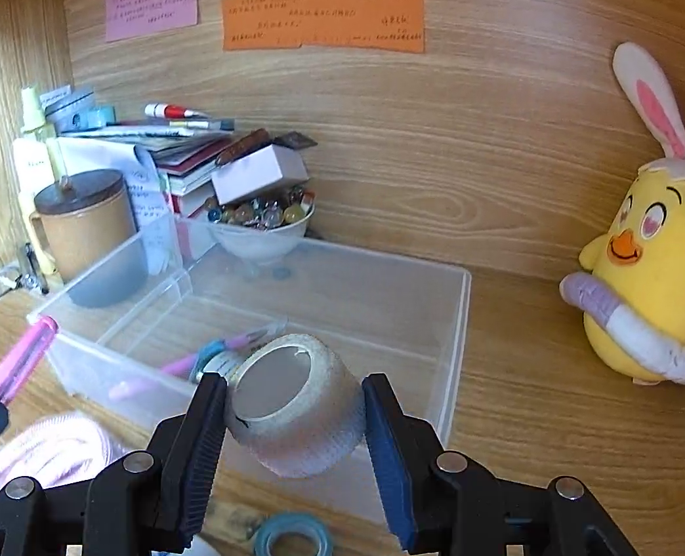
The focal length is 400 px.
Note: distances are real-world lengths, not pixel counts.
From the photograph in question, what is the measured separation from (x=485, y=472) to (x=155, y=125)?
0.41m

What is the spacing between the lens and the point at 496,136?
1.143 feet

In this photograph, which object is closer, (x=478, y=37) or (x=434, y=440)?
(x=434, y=440)

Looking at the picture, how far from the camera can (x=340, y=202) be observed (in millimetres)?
430

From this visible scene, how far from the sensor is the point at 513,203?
1.230 feet

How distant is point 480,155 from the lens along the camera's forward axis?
14.30 inches

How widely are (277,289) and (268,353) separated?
0.22 metres

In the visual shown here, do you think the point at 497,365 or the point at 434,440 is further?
the point at 497,365

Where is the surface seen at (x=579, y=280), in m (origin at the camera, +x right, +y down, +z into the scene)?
(0.188, 0.001, 0.282)

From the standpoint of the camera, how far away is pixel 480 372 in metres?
0.30

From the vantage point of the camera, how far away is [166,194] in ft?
1.17

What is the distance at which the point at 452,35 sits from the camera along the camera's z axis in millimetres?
311

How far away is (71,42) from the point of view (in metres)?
0.40

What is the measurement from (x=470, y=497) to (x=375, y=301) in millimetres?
246

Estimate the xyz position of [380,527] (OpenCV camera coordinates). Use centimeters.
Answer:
(2.5, 13.6, 19.3)

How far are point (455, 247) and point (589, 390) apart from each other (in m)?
0.20

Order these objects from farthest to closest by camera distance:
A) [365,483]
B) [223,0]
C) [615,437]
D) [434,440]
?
[223,0] → [615,437] → [365,483] → [434,440]

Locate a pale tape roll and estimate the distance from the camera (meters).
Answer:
[298, 409], 0.099 meters
